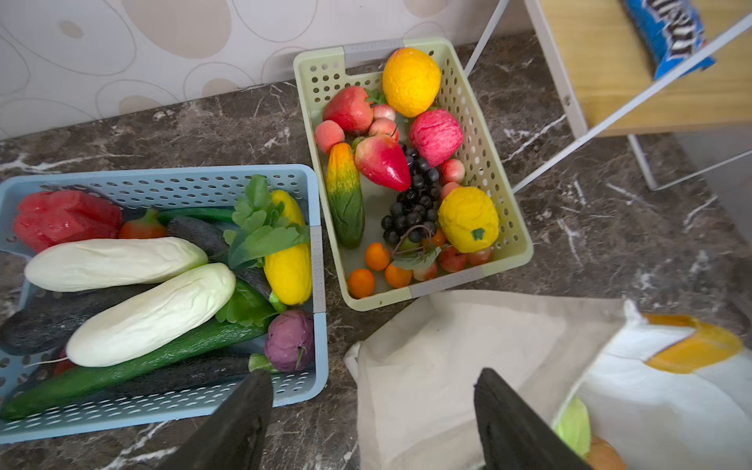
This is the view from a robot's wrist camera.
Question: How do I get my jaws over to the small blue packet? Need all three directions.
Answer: 28.5 cm to the right, then 14.7 cm up, then 24.4 cm forward

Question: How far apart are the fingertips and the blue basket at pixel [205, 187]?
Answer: about 29.0 cm

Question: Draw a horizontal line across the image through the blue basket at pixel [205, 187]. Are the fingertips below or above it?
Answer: below

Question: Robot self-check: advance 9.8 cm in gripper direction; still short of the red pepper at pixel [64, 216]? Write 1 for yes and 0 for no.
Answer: 1

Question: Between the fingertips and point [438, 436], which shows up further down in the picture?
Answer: point [438, 436]

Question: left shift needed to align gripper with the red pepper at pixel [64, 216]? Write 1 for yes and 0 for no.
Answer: 1

